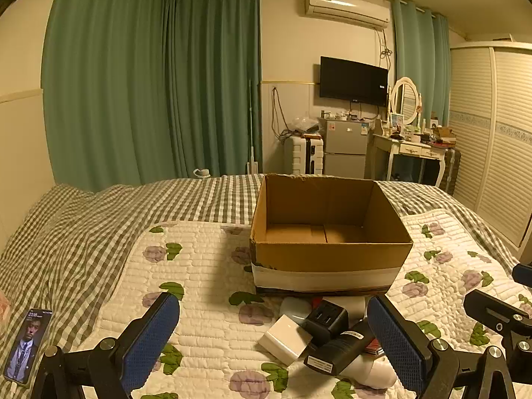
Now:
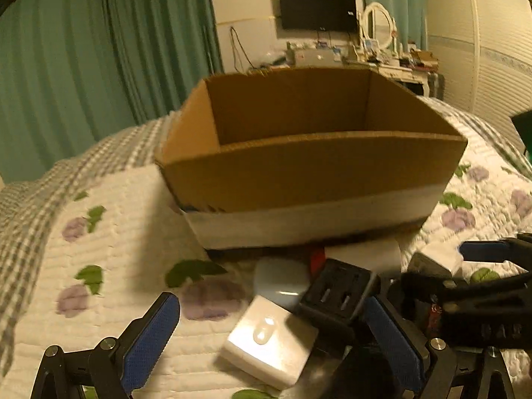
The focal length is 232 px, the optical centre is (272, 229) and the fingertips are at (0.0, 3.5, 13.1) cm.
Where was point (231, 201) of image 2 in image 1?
[281, 265]
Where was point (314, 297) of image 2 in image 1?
[313, 317]
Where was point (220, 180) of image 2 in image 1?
[279, 256]
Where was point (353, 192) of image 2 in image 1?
[341, 269]
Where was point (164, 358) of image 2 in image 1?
[224, 340]
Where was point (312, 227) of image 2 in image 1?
[319, 284]
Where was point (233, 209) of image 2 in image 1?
[281, 269]
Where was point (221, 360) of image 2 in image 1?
[258, 345]
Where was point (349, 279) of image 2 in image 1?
[331, 310]
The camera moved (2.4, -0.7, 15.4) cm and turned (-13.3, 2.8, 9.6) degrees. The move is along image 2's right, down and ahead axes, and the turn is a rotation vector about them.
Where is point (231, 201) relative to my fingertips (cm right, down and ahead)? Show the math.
Match in image 1: (281, 265)
Lens distortion: small
With the camera's turn undone = (281, 265) rotated by (13.3, -2.8, -9.6) degrees = (271, 210)
Disparity in x = 271 - 231 = 40 px
Pixels from centre = 271 - 272 = -1 px
Depth = (focal length · move right - pixels from centre · move ahead) / disparity = (232 · 2.4 - (-1) · 15.4) / 40 = (556.8 - (-15.4)) / 40 = 572.2 / 40 = 14.3 cm
Right of the camera = (x - centre x) · depth / focal length = (231 - 272) · 14.3 / 232 = -2.5 cm
Down from the camera = (y - centre y) · depth / focal length = (201 - 229) · 14.3 / 232 = -1.7 cm
Offset = (right, down, depth) - fingertips = (-2.5, -1.7, 14.3) - (0.0, 3.5, 13.1) = (-2.5, -5.2, 1.2) cm
Between the fingers? no
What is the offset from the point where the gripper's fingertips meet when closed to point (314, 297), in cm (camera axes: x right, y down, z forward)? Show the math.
Match in image 1: (313, 317)
Lens distortion: too large to triangulate
Depth ≈ 13.3 cm
Right of the camera ≈ 2.6 cm
Down from the camera ≈ 4.1 cm
Offset = (right, down, depth) - fingertips = (2.6, 4.1, 13.3) - (0.0, 3.5, 13.1) = (2.6, 0.6, 0.2) cm
Between the fingers? maybe
